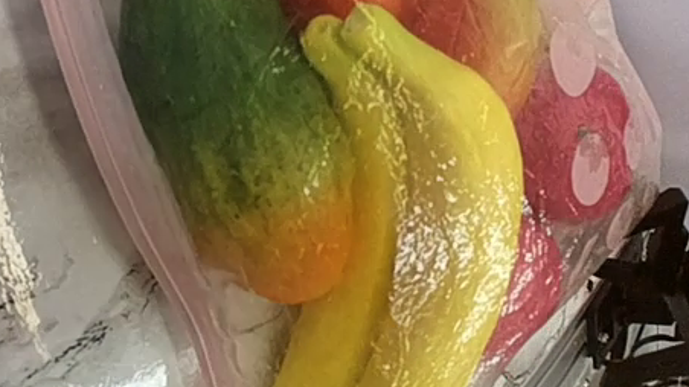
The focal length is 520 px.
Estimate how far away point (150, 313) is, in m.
0.165
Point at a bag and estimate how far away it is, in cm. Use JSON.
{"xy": [363, 104], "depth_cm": 13.4}
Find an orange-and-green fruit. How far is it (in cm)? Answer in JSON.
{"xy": [247, 137], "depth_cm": 12.7}
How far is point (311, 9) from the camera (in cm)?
14.4
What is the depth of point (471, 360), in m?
0.144
